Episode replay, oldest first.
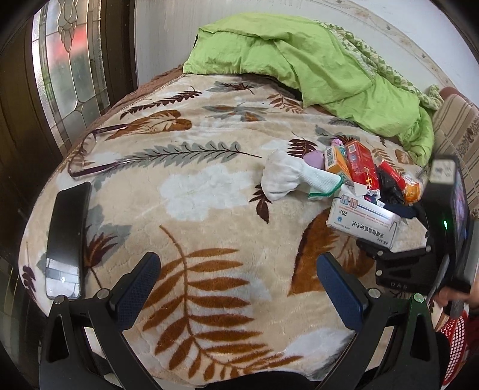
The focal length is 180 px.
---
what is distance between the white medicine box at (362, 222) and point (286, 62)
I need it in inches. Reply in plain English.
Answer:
The actual distance between the white medicine box at (362, 222) and point (286, 62) is close to 19.4 in.
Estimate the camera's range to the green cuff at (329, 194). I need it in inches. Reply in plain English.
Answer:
The camera is separated from the green cuff at (329, 194) by 8.0 in.
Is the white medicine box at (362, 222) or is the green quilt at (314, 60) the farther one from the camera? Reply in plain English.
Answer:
Of the white medicine box at (362, 222) and the green quilt at (314, 60), the one farther from the camera is the green quilt.
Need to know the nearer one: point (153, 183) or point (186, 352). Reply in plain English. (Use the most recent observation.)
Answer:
Looking at point (153, 183) and point (186, 352), the camera sits closer to point (186, 352).
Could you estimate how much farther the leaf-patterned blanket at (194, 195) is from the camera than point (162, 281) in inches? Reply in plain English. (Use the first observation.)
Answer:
Seen from the camera, the leaf-patterned blanket at (194, 195) lies further off than point (162, 281) by about 2.7 in.
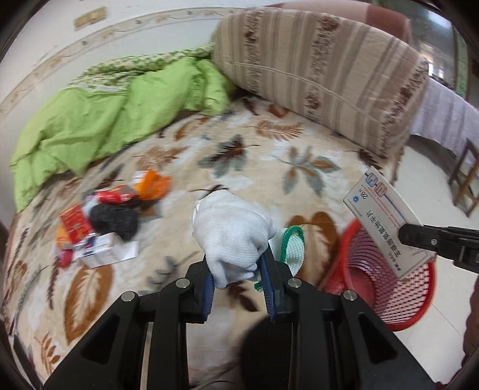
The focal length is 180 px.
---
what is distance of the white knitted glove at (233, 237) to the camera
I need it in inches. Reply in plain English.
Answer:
Measured from the camera, the white knitted glove at (233, 237) is 3.5 in away.
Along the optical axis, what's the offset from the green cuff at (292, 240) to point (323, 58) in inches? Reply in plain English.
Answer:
Taking the green cuff at (292, 240) as the reference, point (323, 58) is farther away by 8.5 in.
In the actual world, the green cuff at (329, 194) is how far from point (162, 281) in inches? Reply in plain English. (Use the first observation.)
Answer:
A string stretched from the green cuff at (329, 194) to point (162, 281) would measure 8.2 in.
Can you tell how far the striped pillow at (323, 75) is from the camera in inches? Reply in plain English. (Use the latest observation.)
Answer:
The estimated depth of the striped pillow at (323, 75) from the camera is 14.6 in.
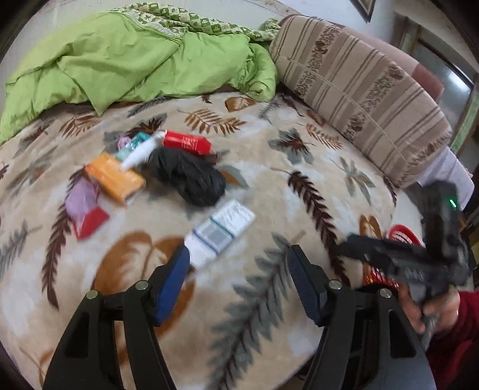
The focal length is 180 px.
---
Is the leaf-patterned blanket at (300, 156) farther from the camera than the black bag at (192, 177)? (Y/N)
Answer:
Y
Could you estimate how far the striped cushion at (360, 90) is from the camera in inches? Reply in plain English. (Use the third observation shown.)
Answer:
In camera coordinates, the striped cushion at (360, 90) has a depth of 17.0 in.
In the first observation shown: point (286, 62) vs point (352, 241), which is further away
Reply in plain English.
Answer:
Looking at point (286, 62) and point (352, 241), the one further back is point (286, 62).
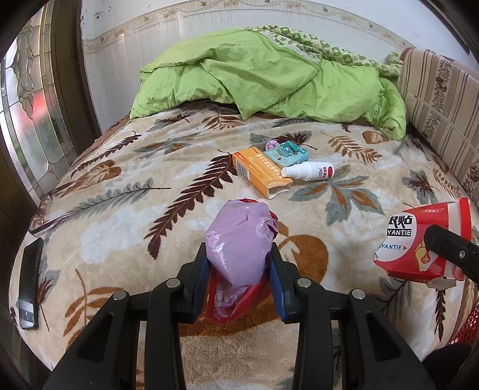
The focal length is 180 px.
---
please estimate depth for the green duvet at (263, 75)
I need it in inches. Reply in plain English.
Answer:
In this image, the depth of the green duvet at (263, 75) is roughly 17.6 in.
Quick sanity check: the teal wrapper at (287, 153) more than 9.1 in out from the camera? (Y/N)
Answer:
Y
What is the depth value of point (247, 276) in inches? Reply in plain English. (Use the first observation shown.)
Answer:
The camera depth at point (247, 276) is 6.6 in.
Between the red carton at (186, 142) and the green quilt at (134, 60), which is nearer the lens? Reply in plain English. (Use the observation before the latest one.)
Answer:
Looking at the green quilt at (134, 60) and the red carton at (186, 142), the camera sits closer to the red carton.
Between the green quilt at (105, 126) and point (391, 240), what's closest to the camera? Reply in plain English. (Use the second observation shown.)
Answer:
Looking at the green quilt at (105, 126) and point (391, 240), what sits nearer the lens is point (391, 240).
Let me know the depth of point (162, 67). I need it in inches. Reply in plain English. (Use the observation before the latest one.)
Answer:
From the lens, point (162, 67) is about 16.7 in away.
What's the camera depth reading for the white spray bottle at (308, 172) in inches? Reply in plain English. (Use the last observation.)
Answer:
The estimated depth of the white spray bottle at (308, 172) from the camera is 10.0 in.
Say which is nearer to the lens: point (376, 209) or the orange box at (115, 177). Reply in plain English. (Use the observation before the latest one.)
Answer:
Of the orange box at (115, 177) and point (376, 209), the one nearer the lens is the orange box at (115, 177).
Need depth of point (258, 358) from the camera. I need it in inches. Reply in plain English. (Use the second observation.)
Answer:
The distance from the camera to point (258, 358) is 6.2 in.
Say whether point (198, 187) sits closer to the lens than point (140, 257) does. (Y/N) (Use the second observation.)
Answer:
N
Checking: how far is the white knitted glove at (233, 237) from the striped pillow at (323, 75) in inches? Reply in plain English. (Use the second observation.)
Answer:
Taking depth into account, the white knitted glove at (233, 237) and the striped pillow at (323, 75) are 19.9 in apart.
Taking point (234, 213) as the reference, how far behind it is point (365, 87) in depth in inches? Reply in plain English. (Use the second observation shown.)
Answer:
The additional distance from the camera to point (365, 87), beyond point (234, 213), is 7.7 in.
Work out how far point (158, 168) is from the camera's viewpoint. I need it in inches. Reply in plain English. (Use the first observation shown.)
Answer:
The depth of point (158, 168) is 9.6 in.
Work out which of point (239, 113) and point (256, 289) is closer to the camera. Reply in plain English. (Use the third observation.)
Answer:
Comparing how far point (239, 113) and point (256, 289) are from the camera, the nearer is point (256, 289).
